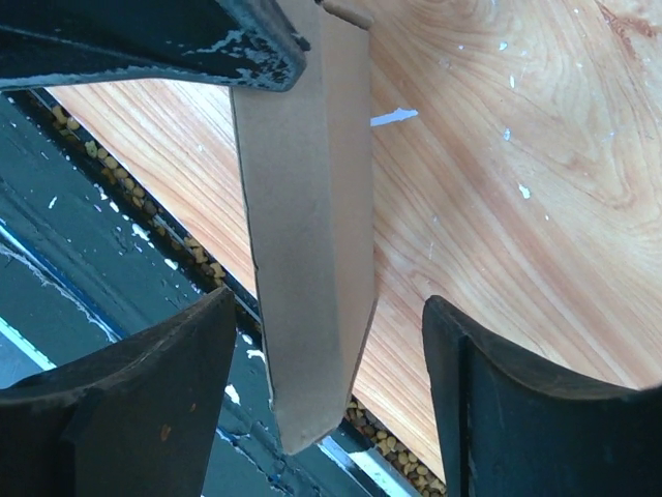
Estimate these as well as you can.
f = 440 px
### Is the paper box seen at x=309, y=237 more in the foreground than the spot at x=4, y=110? Return JSON.
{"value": true}

### closer one? the spot at x=133, y=194 / the spot at x=156, y=364
Return JSON.
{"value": "spot at x=156, y=364"}

### The spot at x=478, y=150 or the spot at x=247, y=369: which one is nearer the camera? Return JSON.
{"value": "spot at x=478, y=150"}

